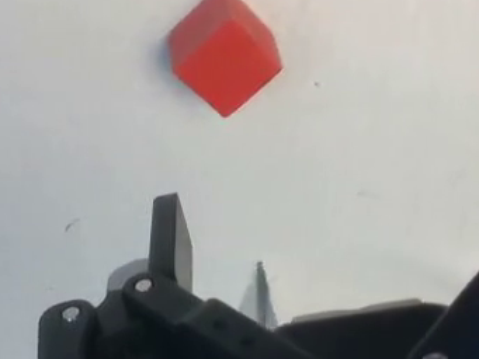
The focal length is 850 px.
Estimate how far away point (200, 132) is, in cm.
60.8
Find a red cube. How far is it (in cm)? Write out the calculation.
Pixel: (224, 48)
Endpoints: (187, 15), (258, 90)
Size in the image = √((258 − 187)² + (90 − 15)²) = 103 px
True size ≈ 6.6 cm
Depth = focal length × true size / size in the image = 850 × 6.6 / 103 = 54.5 cm
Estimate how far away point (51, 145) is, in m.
0.60
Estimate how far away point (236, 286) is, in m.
0.72
